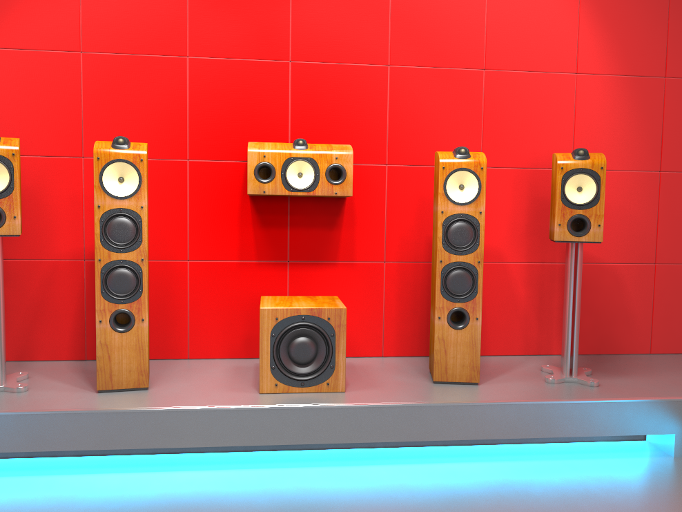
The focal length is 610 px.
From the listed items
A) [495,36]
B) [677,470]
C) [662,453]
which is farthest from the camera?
[495,36]

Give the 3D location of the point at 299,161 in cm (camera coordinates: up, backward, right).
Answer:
(44, -286, -20)

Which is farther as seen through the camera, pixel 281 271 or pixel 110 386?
pixel 281 271

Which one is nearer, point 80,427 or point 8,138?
point 80,427

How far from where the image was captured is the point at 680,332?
11.1 feet

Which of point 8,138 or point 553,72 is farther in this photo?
point 553,72

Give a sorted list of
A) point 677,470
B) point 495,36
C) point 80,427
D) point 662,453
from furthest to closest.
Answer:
point 495,36, point 662,453, point 677,470, point 80,427

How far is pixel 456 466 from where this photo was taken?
2452mm

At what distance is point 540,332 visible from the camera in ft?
10.8

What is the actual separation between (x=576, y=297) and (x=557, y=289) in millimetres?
538

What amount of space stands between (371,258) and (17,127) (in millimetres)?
1830

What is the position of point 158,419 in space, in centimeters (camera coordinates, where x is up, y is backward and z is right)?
(-62, -232, -69)

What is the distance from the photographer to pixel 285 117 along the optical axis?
3065mm

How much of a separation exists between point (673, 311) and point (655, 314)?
107 millimetres

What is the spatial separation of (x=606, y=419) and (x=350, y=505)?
1158 mm

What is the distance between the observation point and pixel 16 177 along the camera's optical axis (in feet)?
8.05

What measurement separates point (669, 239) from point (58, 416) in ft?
10.2

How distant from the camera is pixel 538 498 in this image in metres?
2.18

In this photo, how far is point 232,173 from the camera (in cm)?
306

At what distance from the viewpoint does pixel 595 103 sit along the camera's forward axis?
3.24 meters

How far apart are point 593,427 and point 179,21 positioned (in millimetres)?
2632

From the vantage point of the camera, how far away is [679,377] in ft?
9.52

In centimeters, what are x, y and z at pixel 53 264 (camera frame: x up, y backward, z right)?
(-4, -299, -141)
